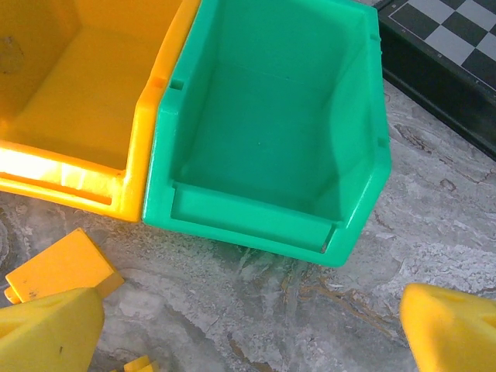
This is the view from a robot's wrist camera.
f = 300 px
Which vertical edge of the picture, left or right, is furthest from the yellow-orange bin at column 85, row 108?
Answer: right
If something struck the yellow-orange lego at column 62, row 267 on its right as seen in the photo, would the yellow-orange lego at column 62, row 267 move toward the middle or the edge of the frame?
Answer: the edge
